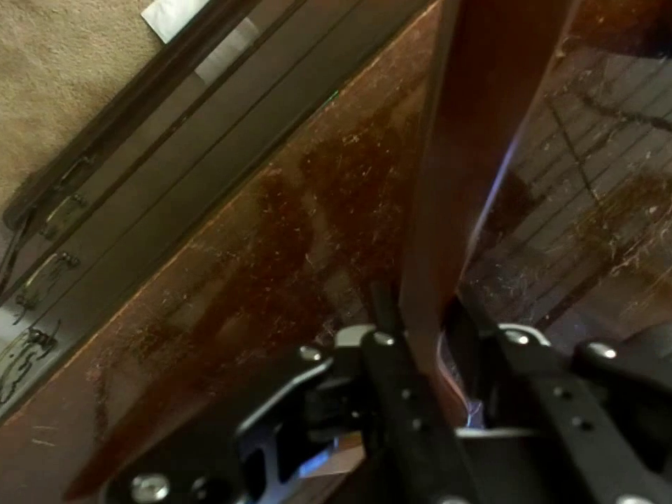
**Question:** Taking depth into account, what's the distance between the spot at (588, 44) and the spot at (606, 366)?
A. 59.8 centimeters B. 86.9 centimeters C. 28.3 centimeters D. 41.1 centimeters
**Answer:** C

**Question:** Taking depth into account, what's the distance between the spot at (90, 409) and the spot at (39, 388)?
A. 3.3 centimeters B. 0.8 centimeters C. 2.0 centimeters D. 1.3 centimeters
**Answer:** A

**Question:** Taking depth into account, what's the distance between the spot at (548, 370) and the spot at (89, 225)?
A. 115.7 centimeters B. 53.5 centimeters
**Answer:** B

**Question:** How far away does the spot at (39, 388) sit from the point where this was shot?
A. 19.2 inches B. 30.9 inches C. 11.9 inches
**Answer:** C

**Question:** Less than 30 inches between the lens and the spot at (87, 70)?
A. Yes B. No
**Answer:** B

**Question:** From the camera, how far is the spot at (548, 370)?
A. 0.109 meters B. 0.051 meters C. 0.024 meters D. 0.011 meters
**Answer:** A

